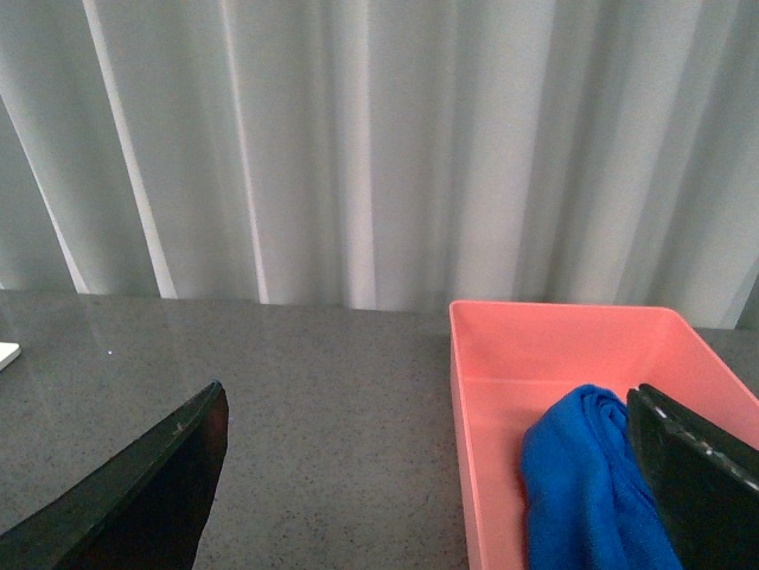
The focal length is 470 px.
[INFO] approach-axis distance from the fingertips to the blue towel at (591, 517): 12.7 cm.
[INFO] Cam-frame gripper up/down to face the blue towel: Down.
[INFO] TCP lateral offset to the blue towel: 13.8 cm to the right.
